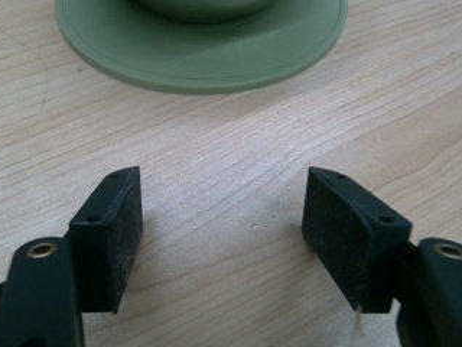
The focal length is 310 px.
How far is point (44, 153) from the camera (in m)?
0.124
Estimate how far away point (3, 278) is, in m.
0.100
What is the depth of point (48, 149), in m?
0.125
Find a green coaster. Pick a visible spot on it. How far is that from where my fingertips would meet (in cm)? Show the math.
Where the fingertips would meet: at (218, 194), depth ≈ 11.4 cm
Green coaster: at (165, 54), depth ≈ 14.7 cm
Forward = object depth − fingertip depth = 14.7 − 11.4 = 3.3 cm
Right of the fingertips ≈ -2.2 cm
Down from the fingertips ≈ -6.4 cm
Total distance = √(forward² + right² + down²) = √(3.3² + (-2.2)² + (-6.4)²) = 7.5 cm
